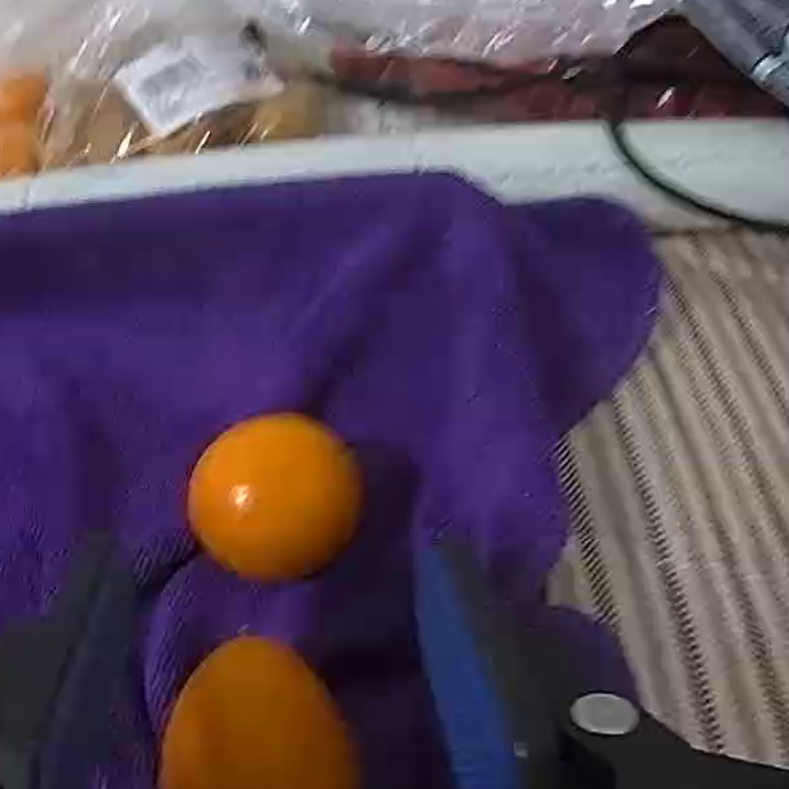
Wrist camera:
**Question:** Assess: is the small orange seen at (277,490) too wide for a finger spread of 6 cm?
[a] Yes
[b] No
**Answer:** b

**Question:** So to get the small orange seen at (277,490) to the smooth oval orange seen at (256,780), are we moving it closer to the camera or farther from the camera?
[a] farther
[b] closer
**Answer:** b

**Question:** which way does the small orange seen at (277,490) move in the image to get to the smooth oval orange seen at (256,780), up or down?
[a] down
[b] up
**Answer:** a

